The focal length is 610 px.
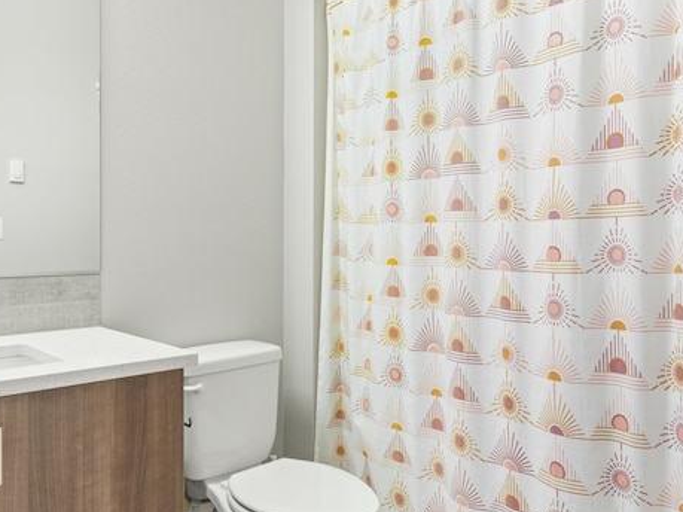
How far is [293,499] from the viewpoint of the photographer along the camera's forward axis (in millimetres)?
1631

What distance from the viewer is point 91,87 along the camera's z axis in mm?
1772

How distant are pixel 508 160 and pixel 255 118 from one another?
38.5 inches

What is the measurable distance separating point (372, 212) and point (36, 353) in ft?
3.55

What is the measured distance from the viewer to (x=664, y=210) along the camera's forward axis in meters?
1.32

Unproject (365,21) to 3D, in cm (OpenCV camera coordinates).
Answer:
(7, -77, 201)

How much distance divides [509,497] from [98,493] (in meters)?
1.01

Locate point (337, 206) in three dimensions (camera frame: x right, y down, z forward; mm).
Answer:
(-19, -176, 2155)

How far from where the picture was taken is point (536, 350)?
5.04 ft

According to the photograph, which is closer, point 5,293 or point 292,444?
point 5,293

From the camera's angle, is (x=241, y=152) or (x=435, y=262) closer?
(x=435, y=262)

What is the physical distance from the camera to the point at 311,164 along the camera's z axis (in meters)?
2.19

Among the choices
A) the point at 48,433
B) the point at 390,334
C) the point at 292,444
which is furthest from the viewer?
the point at 292,444

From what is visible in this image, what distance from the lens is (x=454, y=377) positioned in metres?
1.74

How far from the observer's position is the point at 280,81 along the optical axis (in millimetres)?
2276

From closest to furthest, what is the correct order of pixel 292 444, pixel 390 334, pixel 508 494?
pixel 508 494, pixel 390 334, pixel 292 444

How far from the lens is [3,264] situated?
165 cm

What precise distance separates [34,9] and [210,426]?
132 centimetres

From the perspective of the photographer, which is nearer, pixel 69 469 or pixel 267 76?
pixel 69 469

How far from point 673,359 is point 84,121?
1638 mm

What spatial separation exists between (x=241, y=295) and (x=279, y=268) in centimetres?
20

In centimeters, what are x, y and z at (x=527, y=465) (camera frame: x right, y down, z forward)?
(46, 52, 156)

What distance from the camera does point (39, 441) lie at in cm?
124
